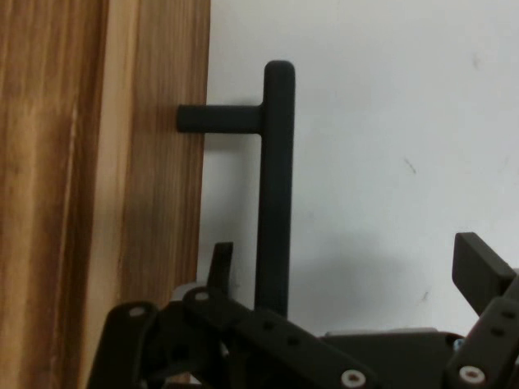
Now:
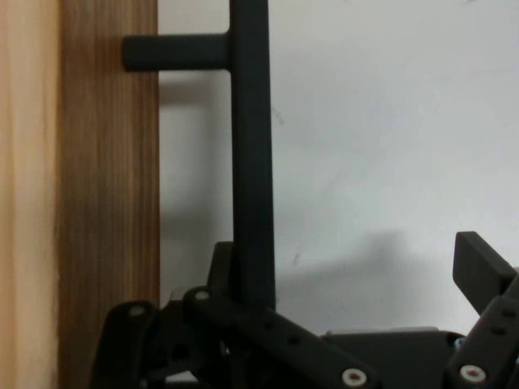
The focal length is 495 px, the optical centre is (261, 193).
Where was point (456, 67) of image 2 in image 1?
out of view
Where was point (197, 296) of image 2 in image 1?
on the gripper
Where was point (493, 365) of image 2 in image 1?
on the gripper
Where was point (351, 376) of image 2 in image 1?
on the gripper
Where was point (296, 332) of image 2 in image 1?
on the gripper
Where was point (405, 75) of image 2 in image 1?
out of view
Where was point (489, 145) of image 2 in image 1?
out of view
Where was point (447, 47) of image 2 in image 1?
out of view
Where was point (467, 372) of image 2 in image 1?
on the gripper
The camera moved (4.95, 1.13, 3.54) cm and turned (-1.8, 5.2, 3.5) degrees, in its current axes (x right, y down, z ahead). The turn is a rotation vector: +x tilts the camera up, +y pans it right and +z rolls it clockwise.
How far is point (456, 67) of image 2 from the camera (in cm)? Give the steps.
Match in image 1: out of view, so can't triangulate
Estimated depth ≈ 24.5 cm
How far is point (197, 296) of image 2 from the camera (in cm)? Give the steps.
Match in image 1: it moves with the camera, so can't triangulate
Estimated depth ≈ 13.2 cm
